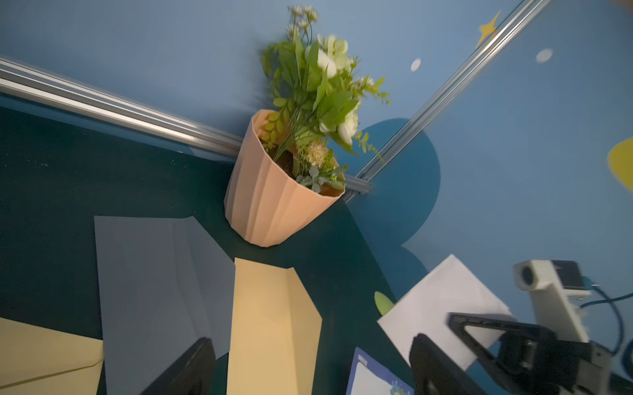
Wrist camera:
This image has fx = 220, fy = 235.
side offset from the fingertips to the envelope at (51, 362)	24.5 centimeters to the left
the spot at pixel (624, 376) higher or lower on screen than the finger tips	Lower
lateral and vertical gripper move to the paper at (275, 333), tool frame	5.8 centimeters to the left; 23.4 centimeters down
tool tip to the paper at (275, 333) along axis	17.0 centimeters
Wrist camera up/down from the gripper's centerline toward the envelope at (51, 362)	Down
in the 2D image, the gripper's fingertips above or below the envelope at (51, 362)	Above
